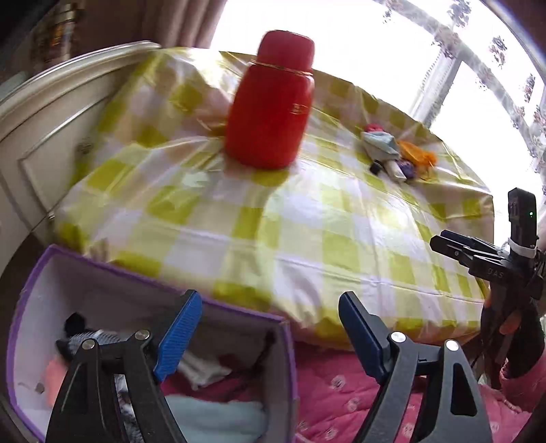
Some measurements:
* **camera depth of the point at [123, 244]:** 18.7 cm
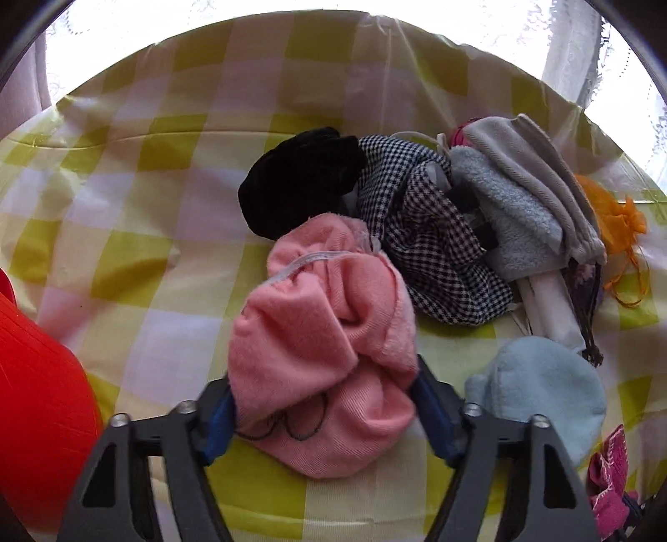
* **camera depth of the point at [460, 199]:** 14.1 cm
